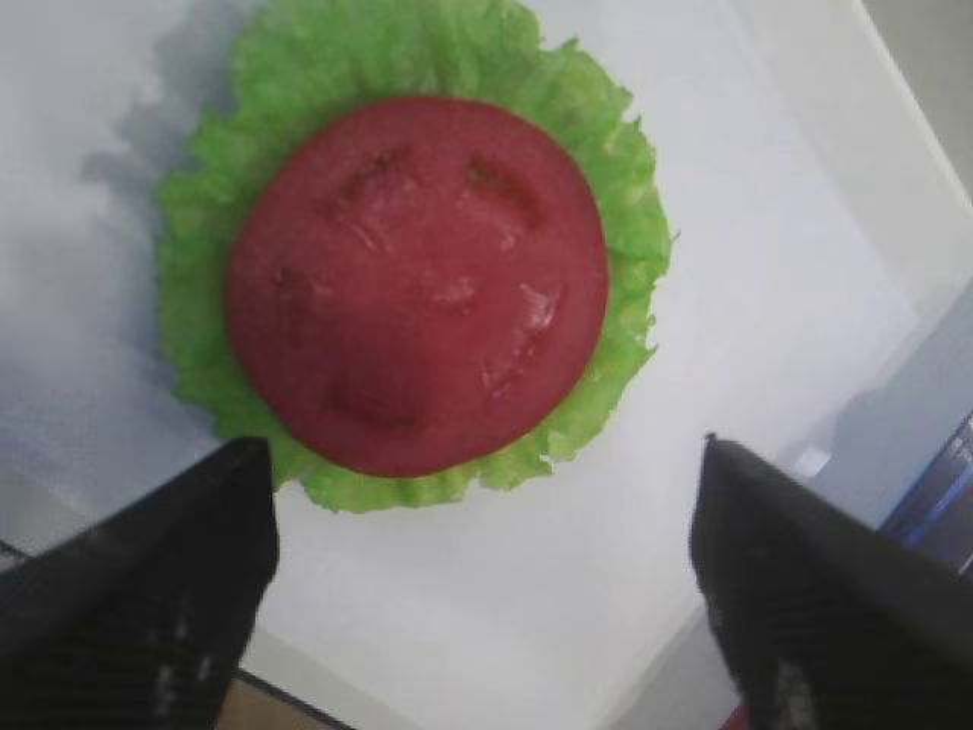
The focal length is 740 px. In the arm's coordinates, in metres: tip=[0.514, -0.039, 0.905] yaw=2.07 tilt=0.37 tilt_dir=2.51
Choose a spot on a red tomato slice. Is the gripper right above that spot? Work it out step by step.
Red tomato slice: pixel (418, 282)
Where the gripper would land: (423, 415)
Gap right in the image ≈ -0.001 m
Gap up in the image ≈ 0.029 m
Image right, in the arm's axes = (cos(yaw), sin(yaw)) = (cos(2.07), sin(2.07)) = (-0.479, 0.878)
Image up, in the arm's axes = (-sin(yaw), cos(yaw)) = (-0.878, -0.479)
Move = gap right × image right + gap up × image up = -0.001 × (-0.479, 0.878) + 0.029 × (-0.878, -0.479) = (-0.025, -0.015) m
Goal = tip + move = (0.514, -0.039) + (-0.025, -0.015) = (0.489, -0.054) m
Distance to move = √((-0.025)² + (-0.015)²) = 0.029 m
Lined up (within 0.02 m)? 0.029 ≥ 0.02, so no
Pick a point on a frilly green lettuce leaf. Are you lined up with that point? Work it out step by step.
Frilly green lettuce leaf: pixel (198, 304)
Where the gripper would land: (423, 415)
Gap right in the image ≈ -0.044 m
Gap up in the image ≈ 0.025 m
Image right, in the arm's axes = (cos(yaw), sin(yaw)) = (cos(2.07), sin(2.07)) = (-0.479, 0.878)
Image up, in the arm's axes = (-sin(yaw), cos(yaw)) = (-0.878, -0.479)
Move = gap right × image right + gap up × image up = -0.044 × (-0.479, 0.878) + 0.025 × (-0.878, -0.479) = (-0.001, -0.051) m
Goal = tip + move = (0.514, -0.039) + (-0.001, -0.051) = (0.513, -0.090) m
Distance to move = √((-0.001)² + (-0.051)²) = 0.051 m
Lined up (within 0.02 m)? 0.051 ≥ 0.02, so no
